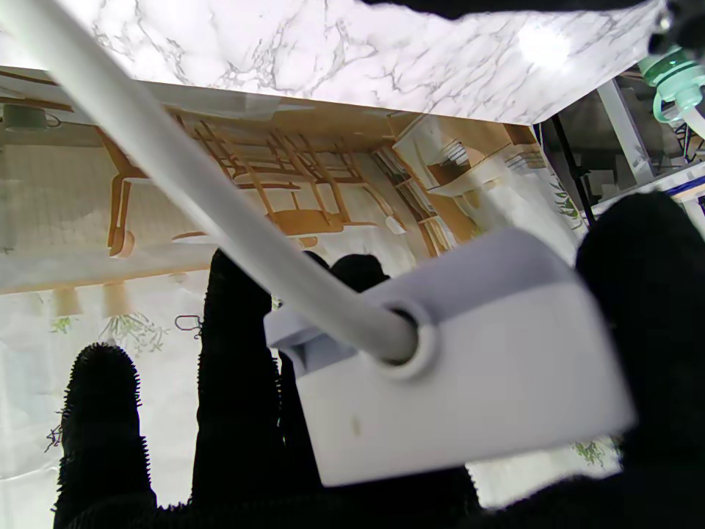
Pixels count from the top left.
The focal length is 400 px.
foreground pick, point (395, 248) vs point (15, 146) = point (15, 146)
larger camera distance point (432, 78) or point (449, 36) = point (432, 78)
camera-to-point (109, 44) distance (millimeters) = 361
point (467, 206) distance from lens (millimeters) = 1174
